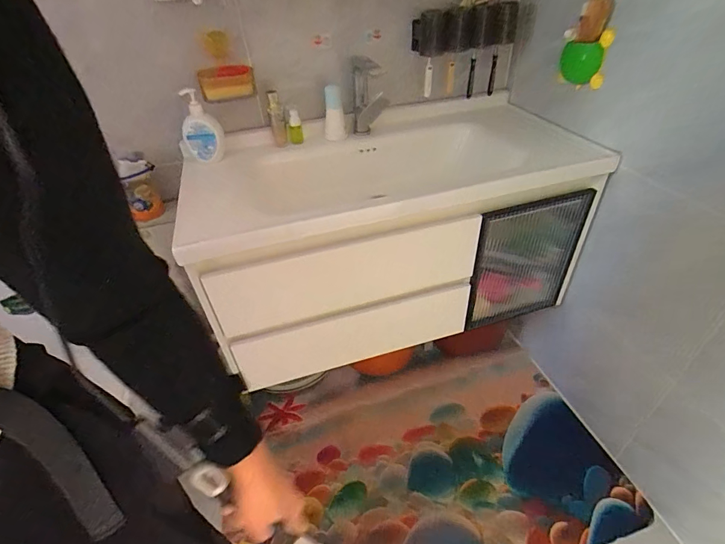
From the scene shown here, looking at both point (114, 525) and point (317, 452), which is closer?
point (114, 525)

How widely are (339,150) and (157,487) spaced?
0.919 meters

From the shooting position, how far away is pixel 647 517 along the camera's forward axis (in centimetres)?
104.7

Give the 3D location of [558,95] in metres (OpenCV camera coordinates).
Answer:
(0.532, -0.478, 1.041)

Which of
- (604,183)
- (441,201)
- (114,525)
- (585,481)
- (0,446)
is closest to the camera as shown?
(0,446)

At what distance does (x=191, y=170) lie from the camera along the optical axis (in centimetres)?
103.4

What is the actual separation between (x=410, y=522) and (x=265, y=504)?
2.739 ft

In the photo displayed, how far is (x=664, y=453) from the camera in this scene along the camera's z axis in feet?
3.363

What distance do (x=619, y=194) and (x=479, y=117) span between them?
1.439 ft

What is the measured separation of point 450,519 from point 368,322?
60.7 cm

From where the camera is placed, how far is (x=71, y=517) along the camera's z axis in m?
0.386

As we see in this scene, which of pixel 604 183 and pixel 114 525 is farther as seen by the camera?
pixel 604 183

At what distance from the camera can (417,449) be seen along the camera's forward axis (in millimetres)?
1240

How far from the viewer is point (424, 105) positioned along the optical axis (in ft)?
3.809

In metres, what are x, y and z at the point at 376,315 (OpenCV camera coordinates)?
(0.037, 0.114, 1.012)

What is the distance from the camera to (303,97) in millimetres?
1382

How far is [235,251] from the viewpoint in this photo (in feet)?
2.622

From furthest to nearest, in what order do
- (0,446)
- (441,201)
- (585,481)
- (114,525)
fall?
(585,481)
(441,201)
(114,525)
(0,446)

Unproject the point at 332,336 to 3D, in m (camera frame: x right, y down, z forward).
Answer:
(-0.078, 0.170, 1.008)

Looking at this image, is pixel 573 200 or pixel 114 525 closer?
pixel 114 525

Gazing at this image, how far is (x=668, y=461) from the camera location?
1.014 m

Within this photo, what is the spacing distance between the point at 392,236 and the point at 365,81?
0.503 meters

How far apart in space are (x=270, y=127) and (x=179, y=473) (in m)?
0.929
